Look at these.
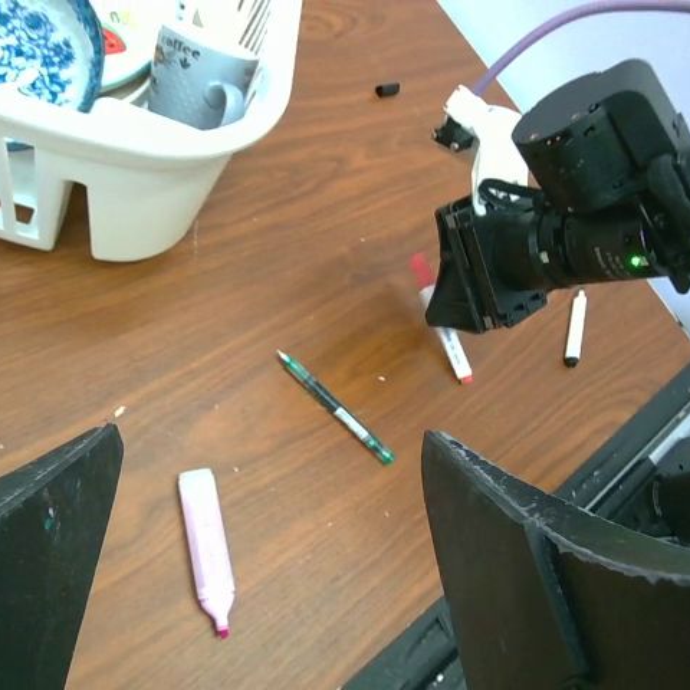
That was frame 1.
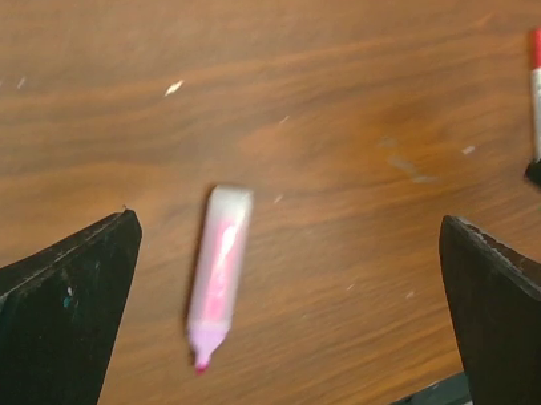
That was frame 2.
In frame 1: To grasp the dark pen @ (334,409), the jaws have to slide right.
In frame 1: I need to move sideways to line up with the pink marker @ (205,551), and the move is 49 mm to the left.
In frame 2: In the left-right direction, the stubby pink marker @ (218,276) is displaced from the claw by 44 mm to the left.
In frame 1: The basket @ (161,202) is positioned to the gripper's left.
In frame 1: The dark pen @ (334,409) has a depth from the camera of 435 mm.
